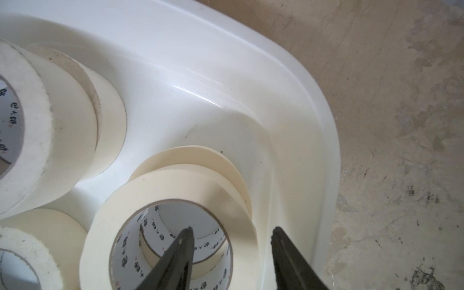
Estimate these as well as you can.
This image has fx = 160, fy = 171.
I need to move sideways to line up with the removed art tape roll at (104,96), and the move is 12 cm left.
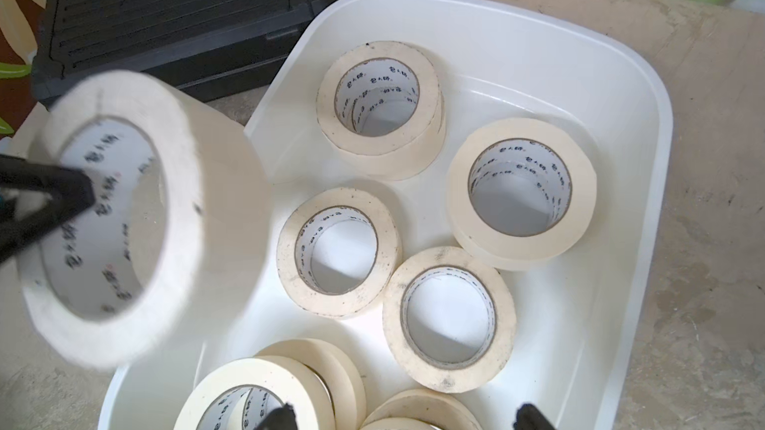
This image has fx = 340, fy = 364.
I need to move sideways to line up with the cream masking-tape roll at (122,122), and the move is 12 cm left.
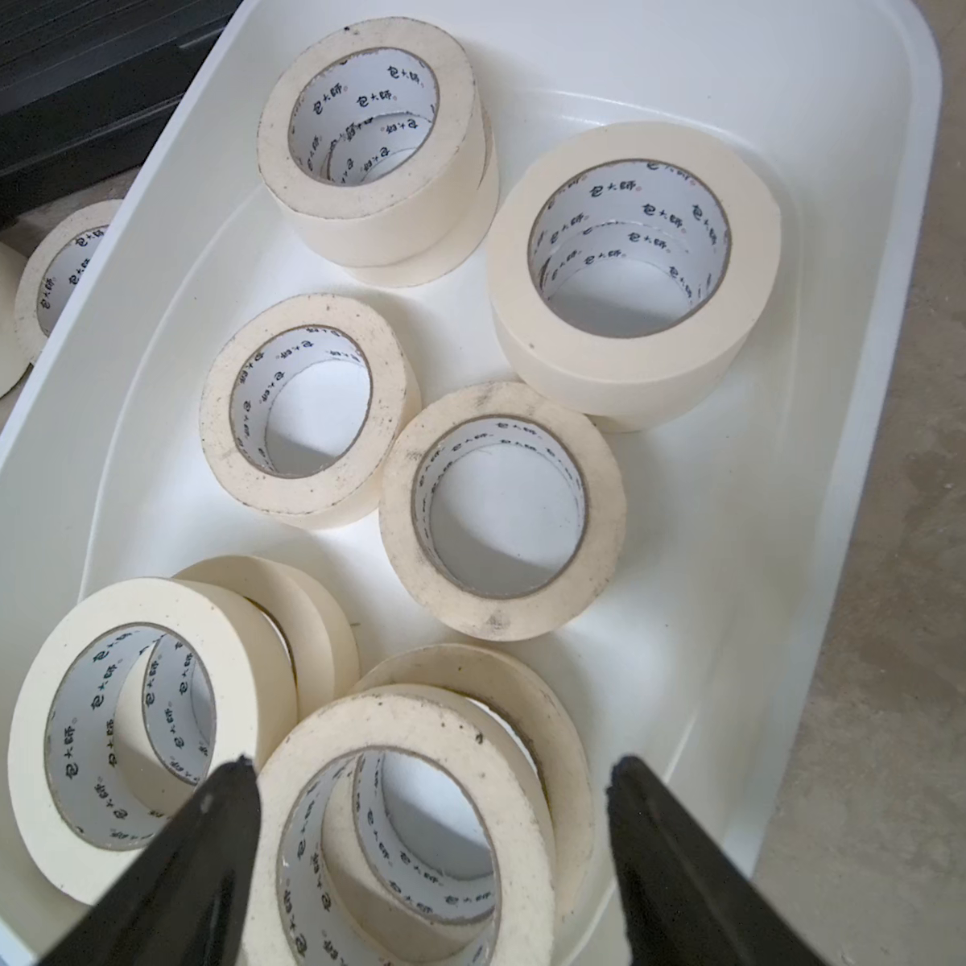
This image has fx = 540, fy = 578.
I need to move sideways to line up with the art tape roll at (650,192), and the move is 10 cm right.
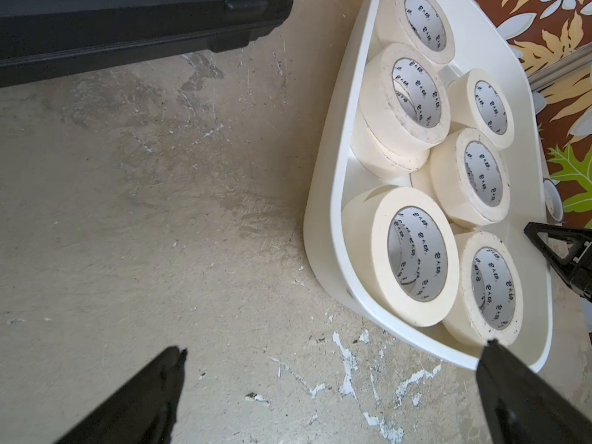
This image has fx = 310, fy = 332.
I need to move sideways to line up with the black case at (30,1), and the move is 16 cm left.
